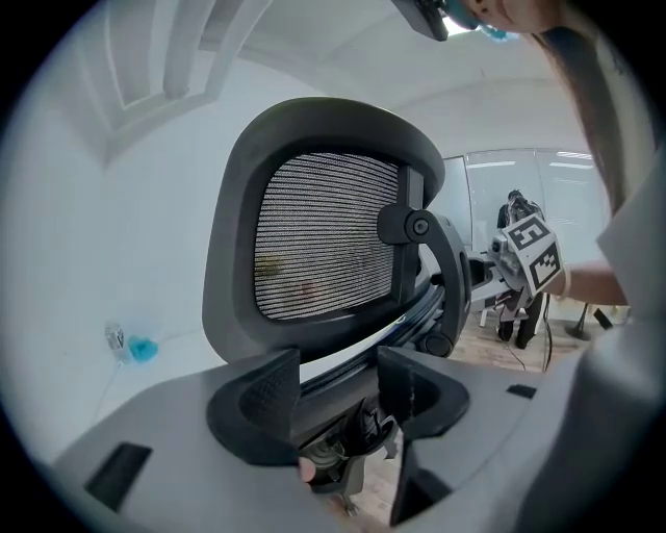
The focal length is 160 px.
Pixel (344,332) is at a depth of 10.5 cm.
Pixel (323,198) lies at roughly 10.0 cm from the camera.
Looking at pixel (281,146) and pixel (321,346), the camera sits closer to pixel (281,146).
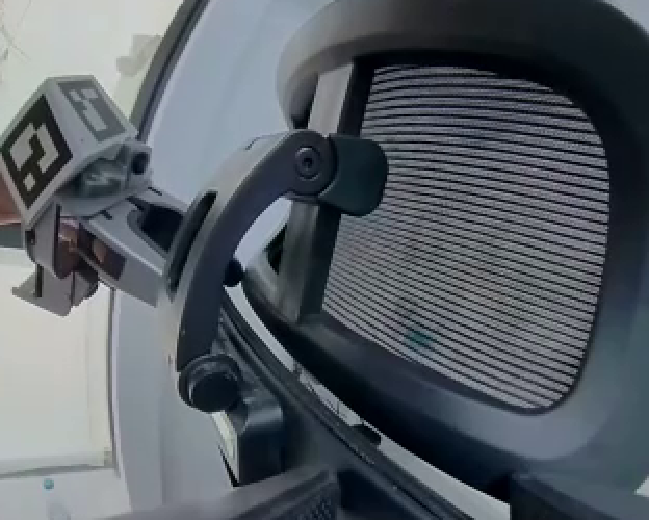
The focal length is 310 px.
Pixel (639,292) is at a depth of 6.4 cm.
Pixel (206,111) lies at roughly 66.3 cm from the camera.
Looking at pixel (550,294) and pixel (325,113), the camera sits closer to pixel (550,294).
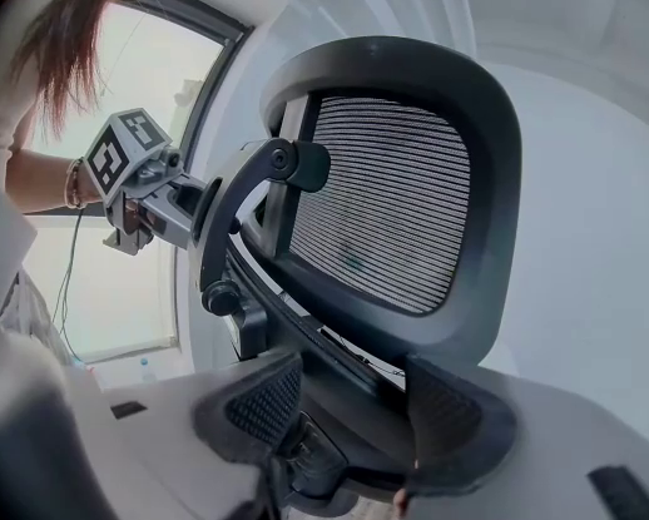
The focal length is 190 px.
Pixel (257,120) is at a depth of 56.3 cm.
Pixel (456,396) lies at roughly 4.6 cm from the camera.
Looking at pixel (228,142) and pixel (256,157), the camera sits closer to pixel (256,157).
